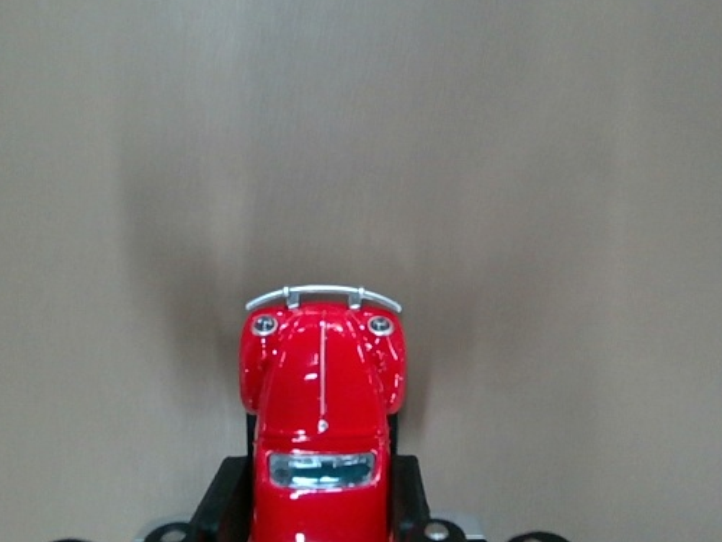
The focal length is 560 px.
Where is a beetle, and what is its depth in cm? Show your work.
Pixel: (320, 362)
Opposite edges: (251, 450), (394, 450)
Apparent size = 394 − 251 = 143 px
Actual size ≈ 3.5 cm
Depth = focal length × actual size / apparent size = 560 × 3.5 / 143 = 13.7 cm
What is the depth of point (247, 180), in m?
0.156
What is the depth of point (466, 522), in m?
0.165
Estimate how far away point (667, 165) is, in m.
0.163
